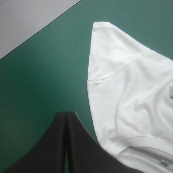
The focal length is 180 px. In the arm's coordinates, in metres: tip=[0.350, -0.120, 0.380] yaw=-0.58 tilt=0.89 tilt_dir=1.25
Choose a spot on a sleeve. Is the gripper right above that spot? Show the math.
Sleeve: pixel (106, 39)
Where the gripper would land: (110, 155)
Gap right in the picture ≈ 0.030 m, after correcting for the viewing angle (in raw pixels, the point is left of the landing spot)
Gap up in the picture ≈ 0.295 m
Picture right, in the arm's axes = (cos(yaw), sin(yaw)) = (cos(-0.58), sin(-0.58)) = (0.836, -0.548)
Picture up, in the arm's axes = (-sin(yaw), cos(yaw)) = (0.548, 0.836)
Move = gap right · picture right + gap up · picture up = 0.030 · (0.836, -0.548) + 0.295 · (0.548, 0.836) = (0.187, 0.230) m
Goal = tip + move = (0.350, -0.120) + (0.187, 0.230) = (0.537, 0.110) m
Distance to move = √(0.187² + 0.230²) = 0.296 m
Lined up (within 0.02 m)? 0.296 ≥ 0.02, so no
